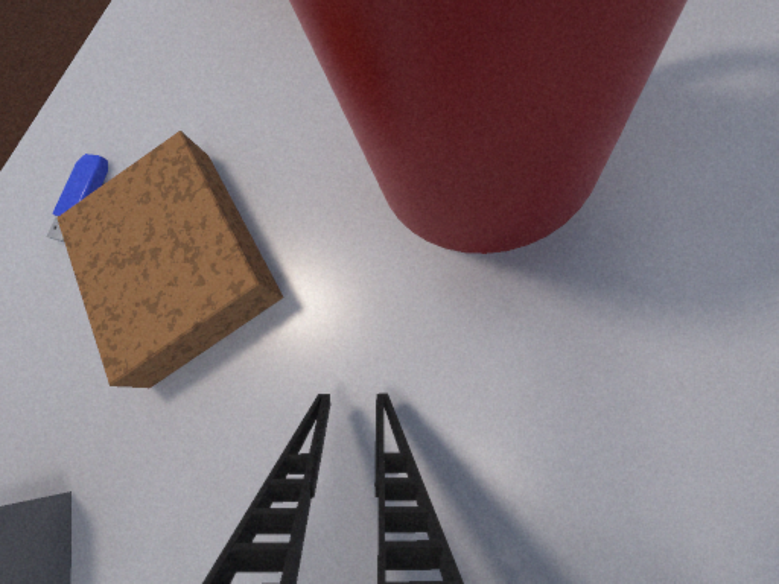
<question>Using the camera on the wrist, should the hand be nudged up or down to point right at the mug near [487, 104]?</question>
<answer>Move up in the image.</answer>
<question>Using the camera on the wrist, should the hand be nudged up or down to point right at the plug near [79, 187]?</question>
<answer>Move up in the image.</answer>
<question>Using the camera on the wrist, should the hand be nudged up or down to point right at the box near [163, 263]?</question>
<answer>Move up in the image.</answer>
<question>Using the camera on the wrist, should the hand be nudged up or down to point right at the surface at [250, 204]?</question>
<answer>Move up in the image.</answer>
<question>Using the camera on the wrist, should the hand be nudged up or down to point right at the surface at [448, 304]?</question>
<answer>Move up in the image.</answer>
